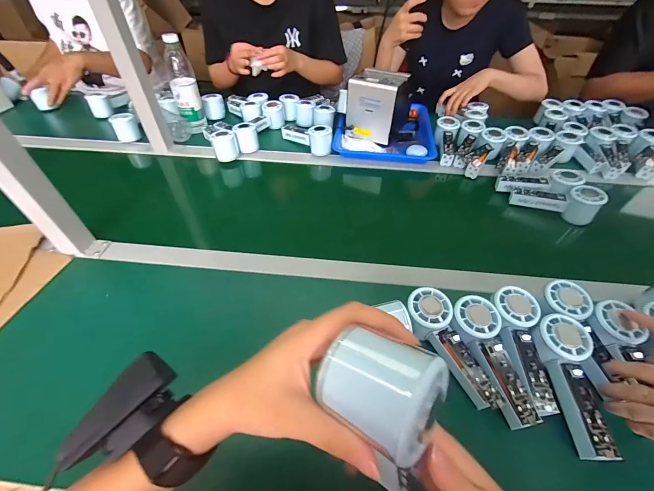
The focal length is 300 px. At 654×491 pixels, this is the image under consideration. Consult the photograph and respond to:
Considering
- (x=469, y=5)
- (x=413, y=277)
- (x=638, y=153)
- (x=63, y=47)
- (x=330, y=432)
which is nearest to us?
(x=330, y=432)

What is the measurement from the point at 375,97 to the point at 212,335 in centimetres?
62.1

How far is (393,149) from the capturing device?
77.1cm

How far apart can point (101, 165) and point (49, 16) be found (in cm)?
79.2

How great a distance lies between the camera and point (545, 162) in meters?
0.687

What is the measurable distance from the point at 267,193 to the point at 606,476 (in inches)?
40.81

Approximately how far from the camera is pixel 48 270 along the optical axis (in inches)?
19.64

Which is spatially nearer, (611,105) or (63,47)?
(611,105)

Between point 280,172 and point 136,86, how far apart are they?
20.16 inches

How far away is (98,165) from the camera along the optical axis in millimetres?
843

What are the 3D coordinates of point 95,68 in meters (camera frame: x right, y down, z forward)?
(-0.739, -0.565, 0.950)

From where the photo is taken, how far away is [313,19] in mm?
925

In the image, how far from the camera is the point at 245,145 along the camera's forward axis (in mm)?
738

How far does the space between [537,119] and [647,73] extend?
435 mm

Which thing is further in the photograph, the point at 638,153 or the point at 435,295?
the point at 638,153

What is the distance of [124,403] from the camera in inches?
7.92

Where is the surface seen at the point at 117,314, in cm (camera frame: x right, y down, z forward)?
(-33.6, 11.1, 48.5)

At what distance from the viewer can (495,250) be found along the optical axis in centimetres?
71.8

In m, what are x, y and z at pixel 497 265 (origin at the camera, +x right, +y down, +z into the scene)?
(0.407, 0.046, 0.724)

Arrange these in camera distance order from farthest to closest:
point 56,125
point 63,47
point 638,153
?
point 63,47
point 56,125
point 638,153

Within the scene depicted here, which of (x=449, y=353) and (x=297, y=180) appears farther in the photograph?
(x=297, y=180)

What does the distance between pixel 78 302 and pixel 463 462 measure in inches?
21.80

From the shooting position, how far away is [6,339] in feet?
1.388
